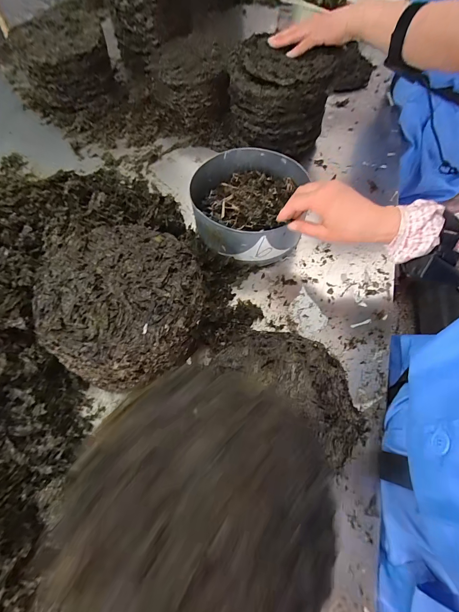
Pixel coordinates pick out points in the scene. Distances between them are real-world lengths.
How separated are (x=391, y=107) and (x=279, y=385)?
928 mm

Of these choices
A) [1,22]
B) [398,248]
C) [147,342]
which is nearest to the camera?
[147,342]

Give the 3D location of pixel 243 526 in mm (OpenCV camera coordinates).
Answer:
(11, 155, 190)

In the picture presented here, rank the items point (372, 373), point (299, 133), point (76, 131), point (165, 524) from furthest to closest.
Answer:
point (76, 131) → point (299, 133) → point (372, 373) → point (165, 524)

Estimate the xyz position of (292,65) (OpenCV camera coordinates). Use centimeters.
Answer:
(12.4, -46.1, 55.4)

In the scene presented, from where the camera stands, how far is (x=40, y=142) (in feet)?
2.266

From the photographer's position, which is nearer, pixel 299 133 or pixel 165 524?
pixel 165 524

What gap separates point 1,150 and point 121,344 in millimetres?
673

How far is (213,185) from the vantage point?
54.3 centimetres

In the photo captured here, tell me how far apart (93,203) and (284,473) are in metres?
0.493

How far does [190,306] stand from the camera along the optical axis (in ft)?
1.076

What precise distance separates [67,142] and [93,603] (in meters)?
0.815

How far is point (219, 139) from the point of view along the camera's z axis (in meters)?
0.673

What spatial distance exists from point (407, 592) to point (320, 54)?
0.855 meters

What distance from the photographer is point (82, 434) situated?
0.376m

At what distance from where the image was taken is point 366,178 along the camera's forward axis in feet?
2.016

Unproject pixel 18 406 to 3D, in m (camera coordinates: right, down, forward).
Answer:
(-0.282, 0.137, 0.386)

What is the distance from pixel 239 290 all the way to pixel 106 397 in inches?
10.26

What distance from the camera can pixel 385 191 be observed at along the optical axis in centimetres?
59.4

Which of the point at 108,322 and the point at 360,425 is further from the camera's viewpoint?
the point at 360,425

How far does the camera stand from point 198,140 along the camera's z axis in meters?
0.673

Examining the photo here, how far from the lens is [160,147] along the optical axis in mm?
680

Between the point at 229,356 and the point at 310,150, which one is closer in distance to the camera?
the point at 229,356
